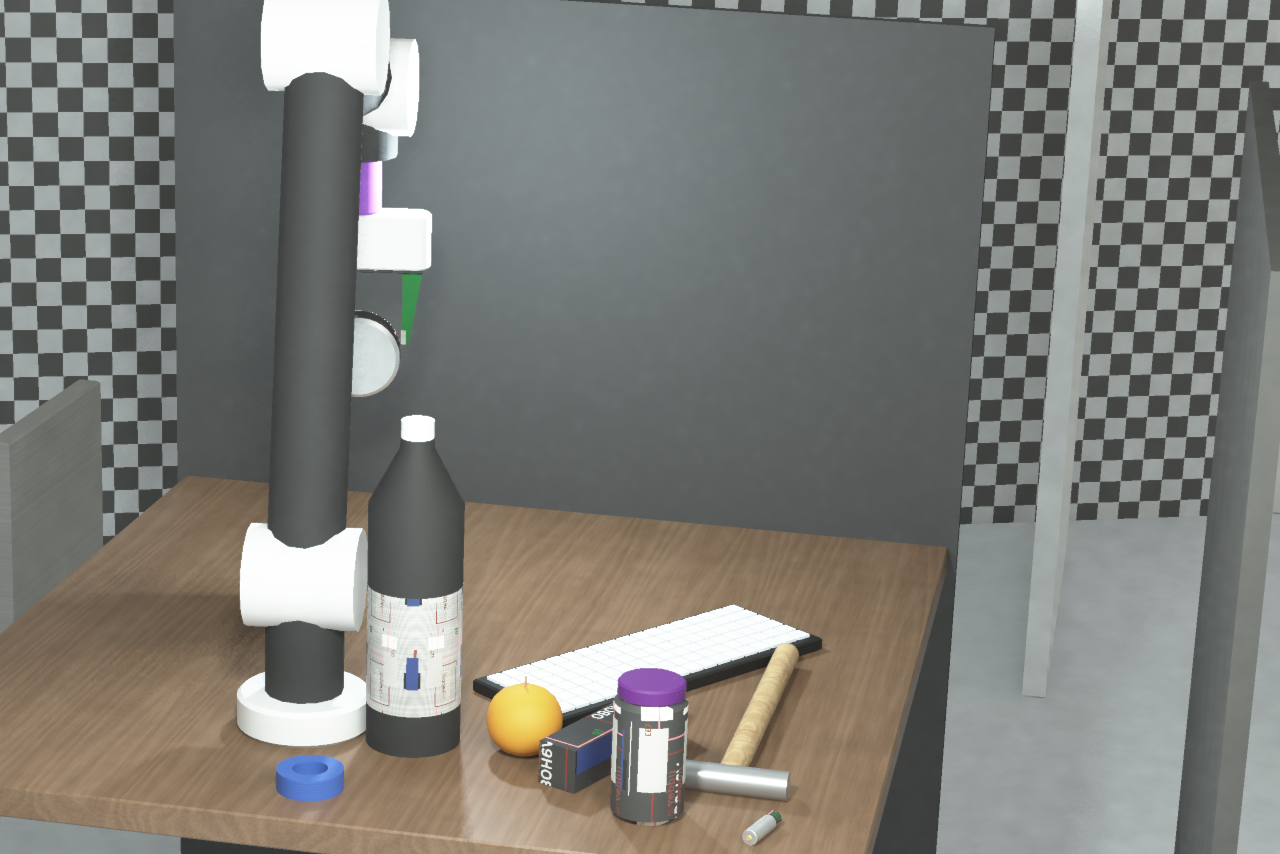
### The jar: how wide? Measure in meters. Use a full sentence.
The real width of the jar is roughly 0.06 m.

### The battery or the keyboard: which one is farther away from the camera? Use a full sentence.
Given the battery and the keyboard, the farther one from the lens is the keyboard.

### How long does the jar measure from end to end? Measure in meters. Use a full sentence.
Judging from the image, the jar is about 0.14 m long.

